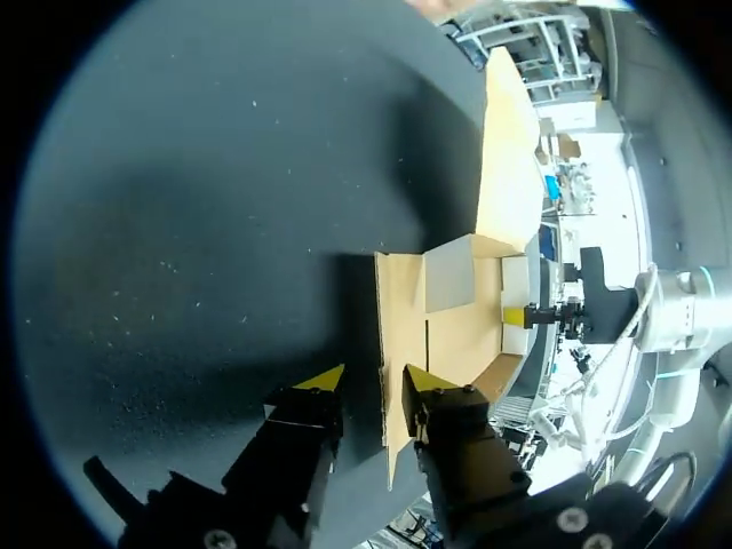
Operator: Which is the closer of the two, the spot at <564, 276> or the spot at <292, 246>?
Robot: The nearer one is the spot at <292, 246>.
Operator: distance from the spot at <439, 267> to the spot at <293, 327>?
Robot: Somewhere around 0.102 m.
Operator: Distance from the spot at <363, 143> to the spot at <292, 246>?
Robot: roughly 0.078 m
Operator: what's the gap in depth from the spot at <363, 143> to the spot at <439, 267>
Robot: Looks like 0.031 m.
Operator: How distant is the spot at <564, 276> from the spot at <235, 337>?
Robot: My estimate is 4.570 m.
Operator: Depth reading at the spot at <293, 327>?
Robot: Approximately 0.101 m.
